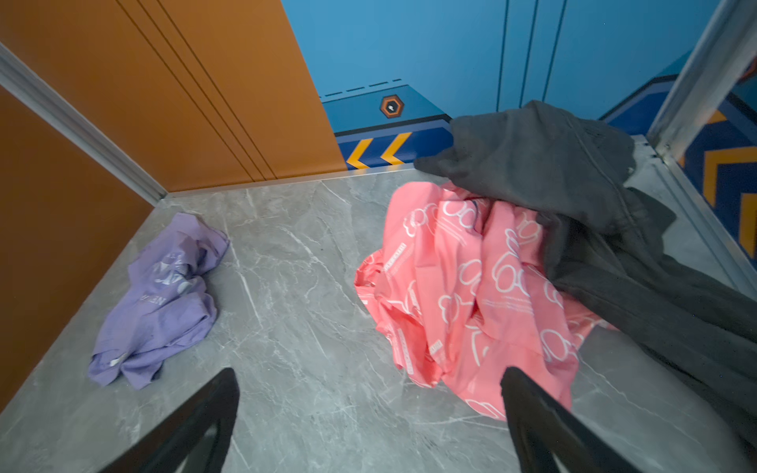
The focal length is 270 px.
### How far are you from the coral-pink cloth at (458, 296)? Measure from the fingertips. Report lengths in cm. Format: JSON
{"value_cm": 16.5}

